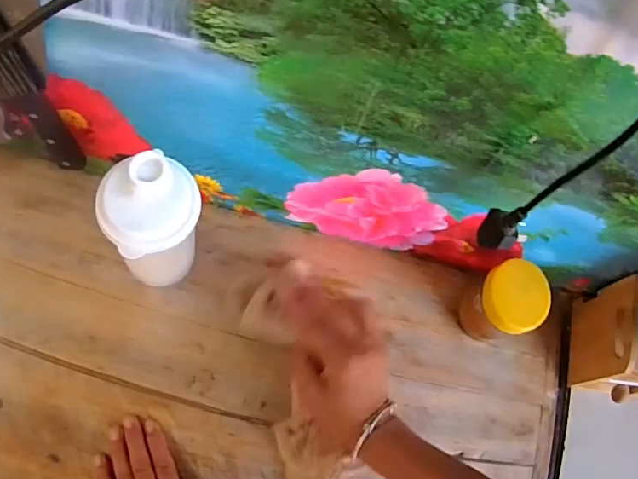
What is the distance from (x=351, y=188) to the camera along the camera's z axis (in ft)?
1.528

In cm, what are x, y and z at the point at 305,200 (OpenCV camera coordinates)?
(-1.2, -3.7, 49.9)

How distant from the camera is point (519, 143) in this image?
36.0 centimetres

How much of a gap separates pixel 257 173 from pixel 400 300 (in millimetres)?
210

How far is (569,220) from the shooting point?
44.2 centimetres

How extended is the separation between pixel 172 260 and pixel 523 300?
34.1 centimetres

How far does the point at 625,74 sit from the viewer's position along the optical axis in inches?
10.58

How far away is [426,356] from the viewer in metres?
0.543

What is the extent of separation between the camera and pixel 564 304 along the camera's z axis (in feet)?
1.977

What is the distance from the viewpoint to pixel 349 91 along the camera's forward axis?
34.2 cm

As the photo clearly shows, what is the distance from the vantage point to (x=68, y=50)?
1.124ft

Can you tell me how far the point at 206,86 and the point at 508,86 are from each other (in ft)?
0.693

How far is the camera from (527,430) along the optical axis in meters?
0.535

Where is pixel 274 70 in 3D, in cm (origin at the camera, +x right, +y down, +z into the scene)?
(-2.8, -11.2, 33.5)

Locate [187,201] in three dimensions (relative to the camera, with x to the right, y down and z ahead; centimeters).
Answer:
(-10.1, -2.9, 39.5)

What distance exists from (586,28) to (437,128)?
0.452ft
